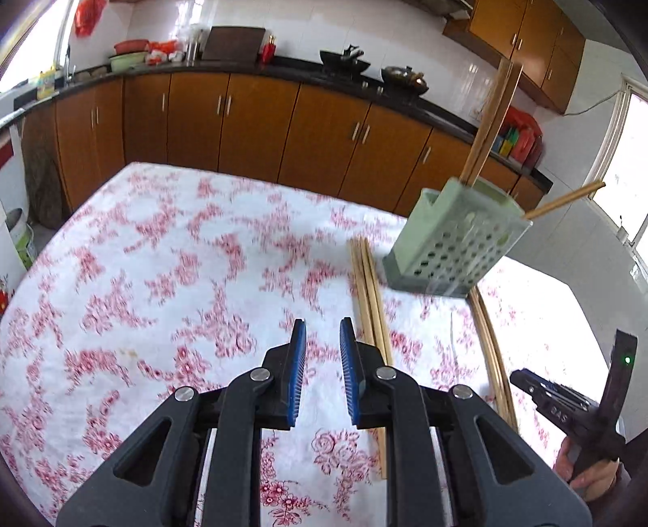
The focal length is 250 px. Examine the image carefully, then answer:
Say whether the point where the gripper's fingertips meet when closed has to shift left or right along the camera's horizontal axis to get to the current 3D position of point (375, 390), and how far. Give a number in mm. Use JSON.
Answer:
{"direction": "right", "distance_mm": 18}

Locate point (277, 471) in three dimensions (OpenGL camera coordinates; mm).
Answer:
(-31, -139, -122)

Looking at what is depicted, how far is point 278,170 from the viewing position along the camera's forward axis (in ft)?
4.53

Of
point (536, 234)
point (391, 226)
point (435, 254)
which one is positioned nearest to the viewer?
point (435, 254)

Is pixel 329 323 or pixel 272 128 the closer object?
pixel 329 323

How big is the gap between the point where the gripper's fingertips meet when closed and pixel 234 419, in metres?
0.08

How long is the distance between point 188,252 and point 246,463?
23.2 centimetres

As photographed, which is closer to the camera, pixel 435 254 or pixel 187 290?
pixel 187 290

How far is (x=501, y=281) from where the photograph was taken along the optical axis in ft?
1.24

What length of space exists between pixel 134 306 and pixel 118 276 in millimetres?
44

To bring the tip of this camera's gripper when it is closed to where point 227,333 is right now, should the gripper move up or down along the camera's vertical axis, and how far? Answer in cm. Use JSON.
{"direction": "down", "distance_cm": 2.2}

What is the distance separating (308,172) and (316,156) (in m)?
0.11

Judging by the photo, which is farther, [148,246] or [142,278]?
[148,246]

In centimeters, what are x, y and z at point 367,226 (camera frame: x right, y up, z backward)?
(6.3, 5.2, -35.1)

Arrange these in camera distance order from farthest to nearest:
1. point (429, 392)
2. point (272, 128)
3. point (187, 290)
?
point (272, 128) > point (187, 290) > point (429, 392)

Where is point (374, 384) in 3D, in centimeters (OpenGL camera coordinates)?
(1.7, -4.0, -7.6)

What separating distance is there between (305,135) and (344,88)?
33.7cm

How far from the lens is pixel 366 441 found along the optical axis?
0.15 m

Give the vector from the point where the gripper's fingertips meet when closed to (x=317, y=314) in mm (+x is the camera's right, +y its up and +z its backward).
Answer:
(-5, -12, -97)

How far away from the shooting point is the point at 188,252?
0.23 m

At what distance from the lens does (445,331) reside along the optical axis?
0.25 metres

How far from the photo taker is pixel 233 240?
0.26 meters

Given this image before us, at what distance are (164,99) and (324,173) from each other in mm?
1090

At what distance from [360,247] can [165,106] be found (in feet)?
4.90

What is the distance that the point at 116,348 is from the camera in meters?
0.14

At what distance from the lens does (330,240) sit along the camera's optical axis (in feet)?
1.01

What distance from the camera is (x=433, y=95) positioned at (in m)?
1.46
